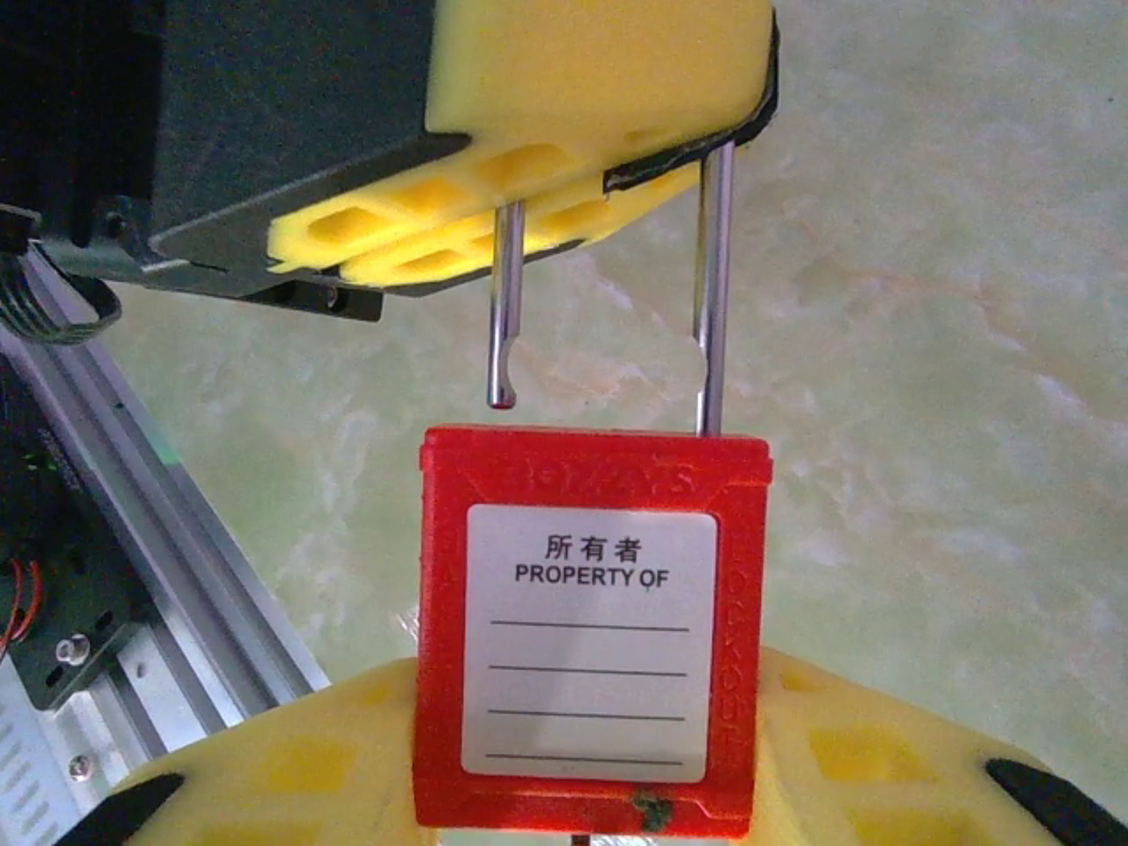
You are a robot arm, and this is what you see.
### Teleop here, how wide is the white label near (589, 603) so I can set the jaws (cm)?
about 2.7 cm

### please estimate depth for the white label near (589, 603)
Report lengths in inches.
about 2.9 in

